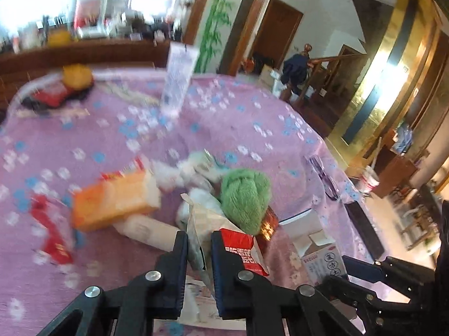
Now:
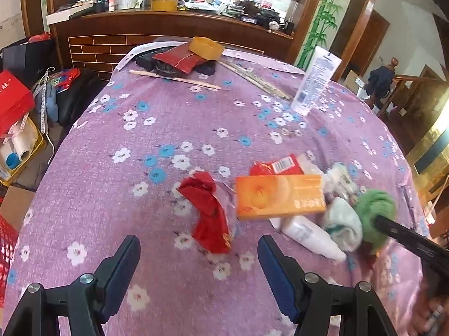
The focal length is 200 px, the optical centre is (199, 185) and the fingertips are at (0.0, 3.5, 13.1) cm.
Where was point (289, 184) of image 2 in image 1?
[114, 188]
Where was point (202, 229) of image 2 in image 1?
[48, 244]
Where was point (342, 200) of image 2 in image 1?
[199, 190]
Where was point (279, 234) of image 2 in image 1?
[127, 239]
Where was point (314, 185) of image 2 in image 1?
[137, 184]
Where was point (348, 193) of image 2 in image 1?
[211, 181]
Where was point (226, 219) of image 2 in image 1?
[60, 231]
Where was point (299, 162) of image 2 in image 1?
[143, 164]
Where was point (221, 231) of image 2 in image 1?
[57, 243]
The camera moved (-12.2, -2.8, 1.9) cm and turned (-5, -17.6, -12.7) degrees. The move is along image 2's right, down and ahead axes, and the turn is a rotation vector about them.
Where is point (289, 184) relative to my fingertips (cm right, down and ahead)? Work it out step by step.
Same point in image 1: (114, 188)
Lens distortion: too large to triangulate
Estimated depth ≈ 20.3 cm
Right of the camera ≈ 9.8 cm
Down from the camera ≈ -0.2 cm
Offset = (right, down, depth) - fingertips = (9.8, -0.2, 20.3) - (0.0, 3.5, 13.1) = (9.8, -3.7, 7.2) cm
Between the fingers? no
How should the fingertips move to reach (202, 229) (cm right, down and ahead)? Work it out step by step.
Same point in image 1: (48, 244)
Lens distortion: too large to triangulate
Estimated depth ≈ 20.1 cm
Right of the camera = (x - centre x) · depth / focal length = (202 - 199) · 20.1 / 200 = 0.3 cm
Down from the camera = (y - centre y) · depth / focal length = (229 - 185) · 20.1 / 200 = 4.4 cm
Offset = (right, down, depth) - fingertips = (0.3, 4.4, 20.1) - (0.0, 3.5, 13.1) = (0.3, 0.9, 7.0) cm
Between the fingers? no
